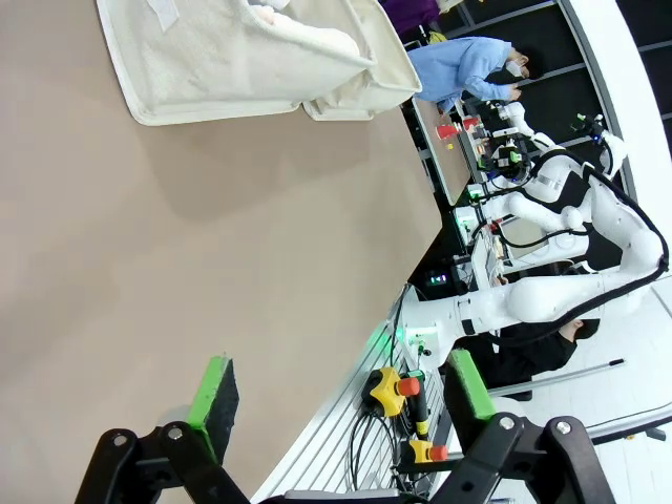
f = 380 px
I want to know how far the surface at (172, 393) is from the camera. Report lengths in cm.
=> Around 24.6 centimetres
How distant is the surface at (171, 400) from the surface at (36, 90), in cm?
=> Around 24.7 centimetres
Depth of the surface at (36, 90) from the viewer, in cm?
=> Around 19.1 centimetres
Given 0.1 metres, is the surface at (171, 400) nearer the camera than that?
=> No
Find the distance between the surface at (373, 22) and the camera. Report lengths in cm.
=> Around 68.0 centimetres
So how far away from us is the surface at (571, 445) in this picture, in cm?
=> Around 8.2 centimetres
